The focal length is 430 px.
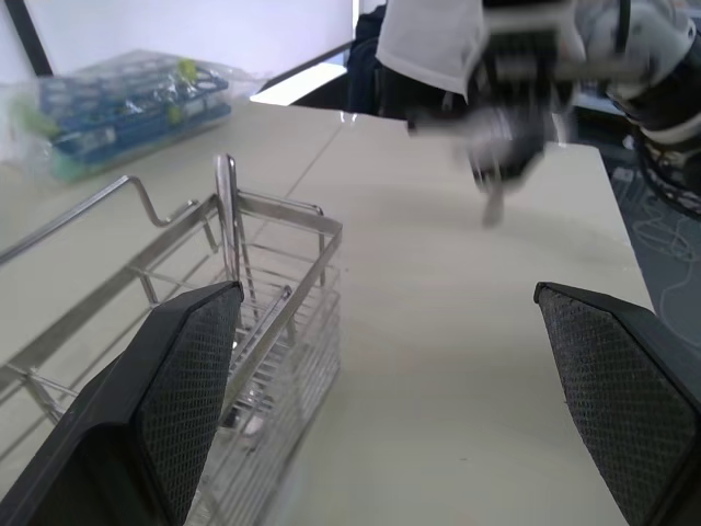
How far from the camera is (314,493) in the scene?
0.26 meters

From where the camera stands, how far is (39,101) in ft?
1.72

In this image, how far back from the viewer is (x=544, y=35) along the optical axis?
0.737 ft

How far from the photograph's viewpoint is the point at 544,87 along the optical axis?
9.02 inches

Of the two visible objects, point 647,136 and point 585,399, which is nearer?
point 585,399

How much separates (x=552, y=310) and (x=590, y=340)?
1.5 cm

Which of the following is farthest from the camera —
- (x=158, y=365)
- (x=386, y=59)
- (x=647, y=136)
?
(x=386, y=59)

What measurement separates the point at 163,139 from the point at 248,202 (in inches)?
16.83

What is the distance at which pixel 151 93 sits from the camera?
0.58 m

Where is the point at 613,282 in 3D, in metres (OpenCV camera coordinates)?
(0.250, 0.016, 0.409)

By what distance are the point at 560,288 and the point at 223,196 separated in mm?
200

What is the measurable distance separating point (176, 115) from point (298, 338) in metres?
0.50

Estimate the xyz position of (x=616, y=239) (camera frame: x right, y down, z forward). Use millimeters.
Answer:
(284, -28, 461)

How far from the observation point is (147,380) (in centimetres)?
6.1

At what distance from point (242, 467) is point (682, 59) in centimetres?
36.2

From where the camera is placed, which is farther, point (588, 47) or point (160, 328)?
point (588, 47)

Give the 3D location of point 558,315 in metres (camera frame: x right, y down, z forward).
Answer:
(0.044, 0.011, 0.092)

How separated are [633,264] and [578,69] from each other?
0.922 feet

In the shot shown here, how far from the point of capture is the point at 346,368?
326 mm

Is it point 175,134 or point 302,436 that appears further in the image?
point 175,134

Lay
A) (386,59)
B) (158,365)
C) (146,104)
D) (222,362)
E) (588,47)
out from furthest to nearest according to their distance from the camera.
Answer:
(386,59) → (146,104) → (588,47) → (222,362) → (158,365)

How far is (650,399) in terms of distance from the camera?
64mm

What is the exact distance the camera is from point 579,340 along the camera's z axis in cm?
8.4
